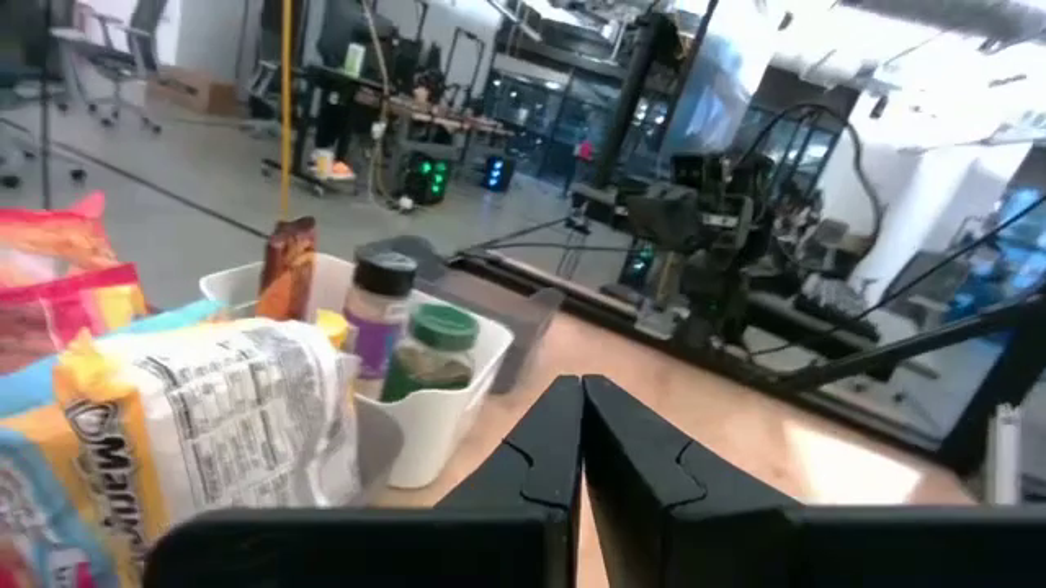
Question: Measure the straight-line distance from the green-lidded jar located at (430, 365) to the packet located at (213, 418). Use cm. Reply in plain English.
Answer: Approximately 17.1 cm.

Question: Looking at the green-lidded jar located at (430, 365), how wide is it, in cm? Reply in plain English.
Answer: About 4.7 cm across.

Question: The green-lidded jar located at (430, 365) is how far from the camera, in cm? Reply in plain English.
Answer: 31.9 cm or so.

